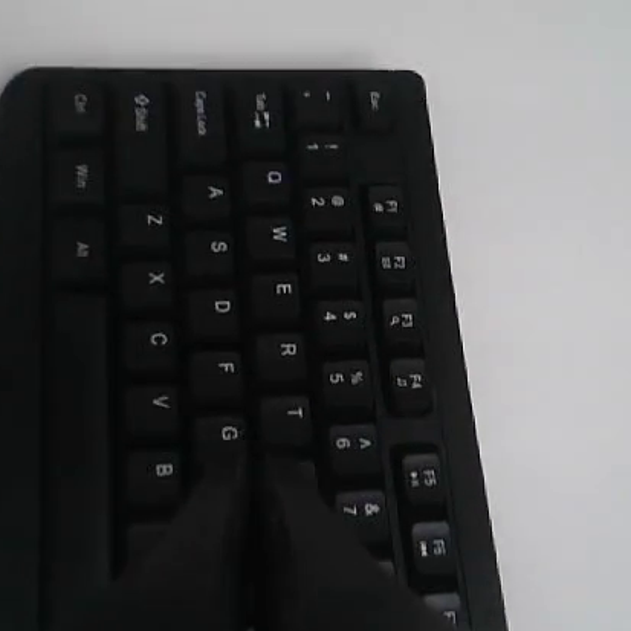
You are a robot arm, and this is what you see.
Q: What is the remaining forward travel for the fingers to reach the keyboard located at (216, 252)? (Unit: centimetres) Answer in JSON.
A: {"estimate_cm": 11.9}
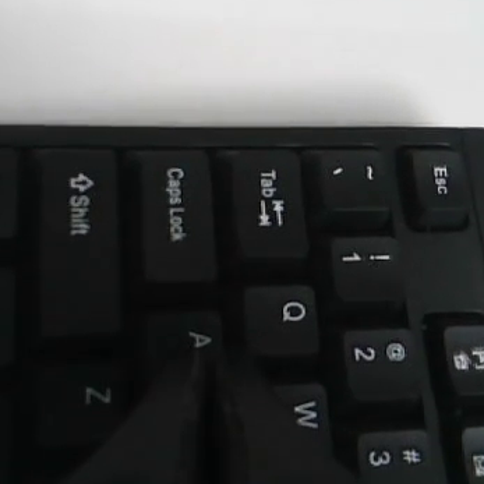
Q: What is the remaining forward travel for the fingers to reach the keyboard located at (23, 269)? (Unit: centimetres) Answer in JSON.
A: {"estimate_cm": 1.8}
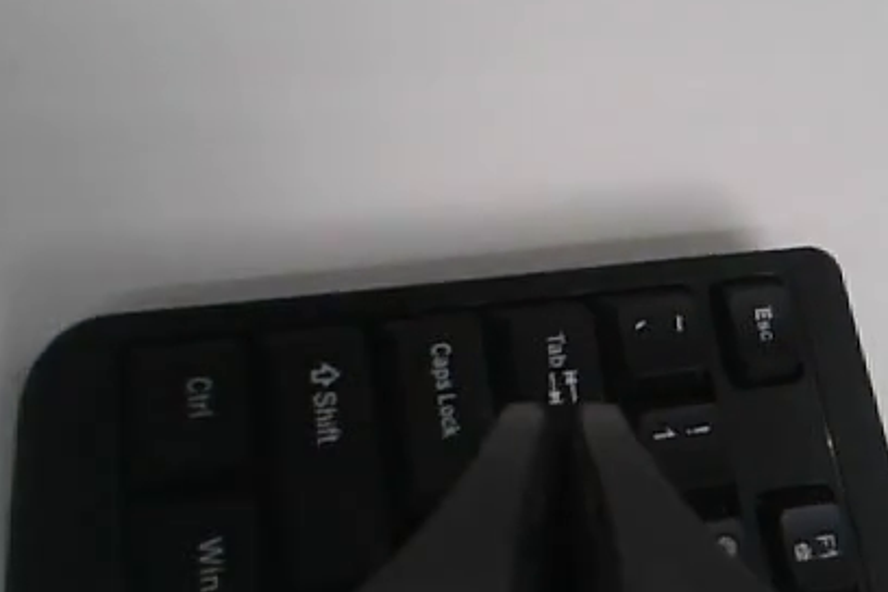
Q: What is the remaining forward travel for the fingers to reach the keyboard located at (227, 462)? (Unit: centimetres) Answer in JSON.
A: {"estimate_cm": 3.9}
